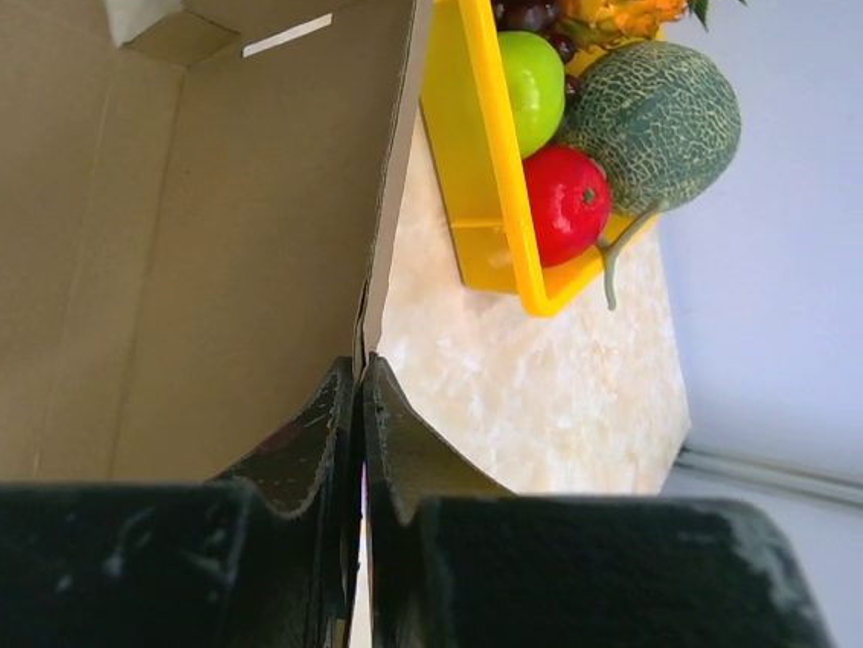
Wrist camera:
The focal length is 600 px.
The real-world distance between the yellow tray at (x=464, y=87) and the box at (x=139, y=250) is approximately 0.190 m.
